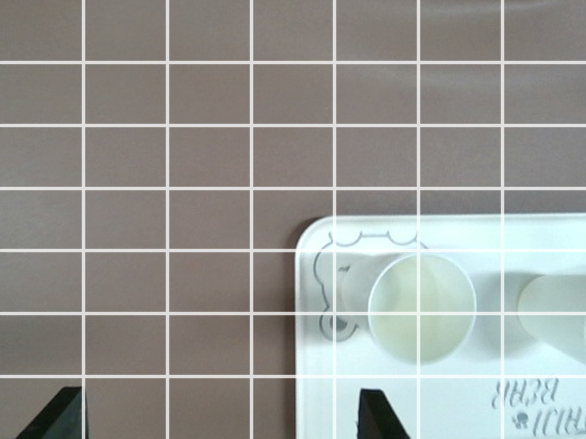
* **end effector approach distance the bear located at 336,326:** 21.5 centimeters
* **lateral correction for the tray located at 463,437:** 19.6 centimeters to the right
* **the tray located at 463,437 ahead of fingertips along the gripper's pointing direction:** 22.6 centimeters
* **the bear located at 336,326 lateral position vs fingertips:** 8.0 centimeters to the right
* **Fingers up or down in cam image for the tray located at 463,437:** Down
